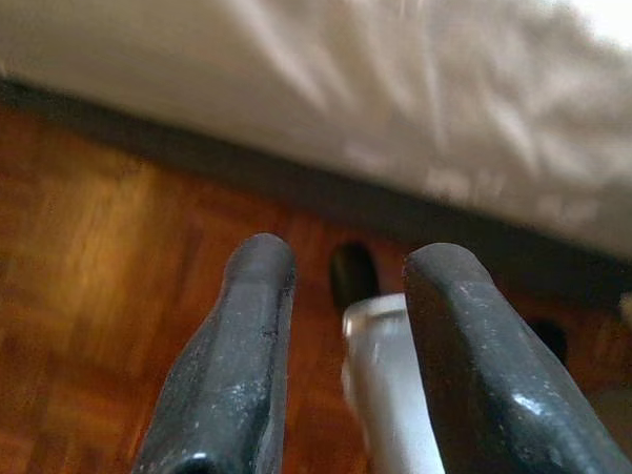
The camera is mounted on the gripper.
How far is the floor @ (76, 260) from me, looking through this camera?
Roughly 67.7 centimetres.

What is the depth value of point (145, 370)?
Roughly 67.4 centimetres.

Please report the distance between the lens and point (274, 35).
Roughly 24.4 centimetres.

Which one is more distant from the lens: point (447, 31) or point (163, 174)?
Point (163, 174).

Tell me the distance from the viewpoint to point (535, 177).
Roughly 26.1 centimetres.

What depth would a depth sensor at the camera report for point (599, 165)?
Roughly 24.6 centimetres.

